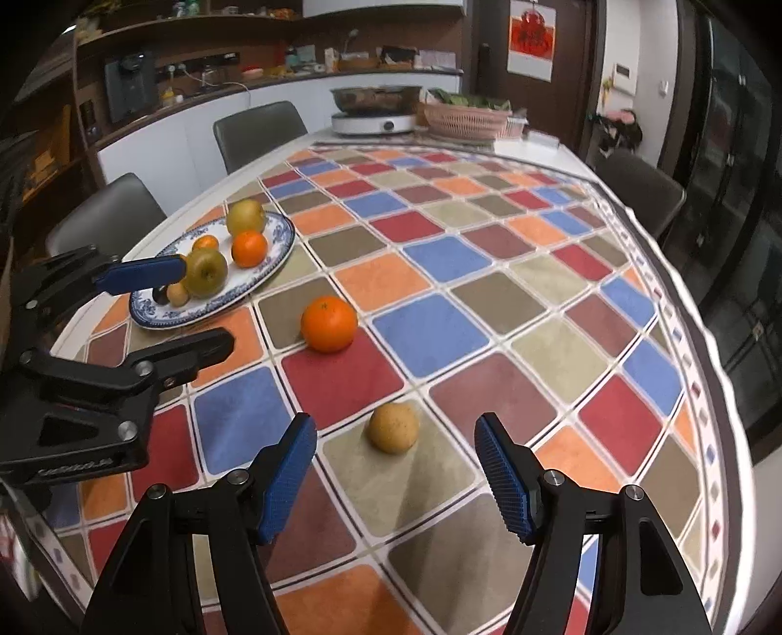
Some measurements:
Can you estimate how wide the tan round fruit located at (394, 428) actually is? 3.1 centimetres
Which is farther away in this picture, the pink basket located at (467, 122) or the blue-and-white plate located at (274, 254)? the pink basket
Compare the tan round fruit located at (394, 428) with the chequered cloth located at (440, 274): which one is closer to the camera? the tan round fruit
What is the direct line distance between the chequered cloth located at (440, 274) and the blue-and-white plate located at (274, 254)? 16.7 centimetres
